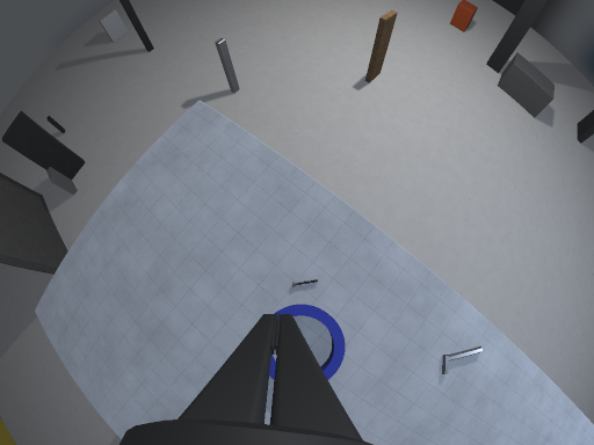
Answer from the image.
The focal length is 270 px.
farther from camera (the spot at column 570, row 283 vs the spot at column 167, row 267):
the spot at column 570, row 283
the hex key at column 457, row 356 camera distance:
280 millimetres
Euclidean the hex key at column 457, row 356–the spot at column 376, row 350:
117 millimetres
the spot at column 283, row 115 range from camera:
1458 millimetres
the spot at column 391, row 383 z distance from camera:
284 millimetres
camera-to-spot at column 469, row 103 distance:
1482 millimetres
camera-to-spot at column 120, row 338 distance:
305 millimetres
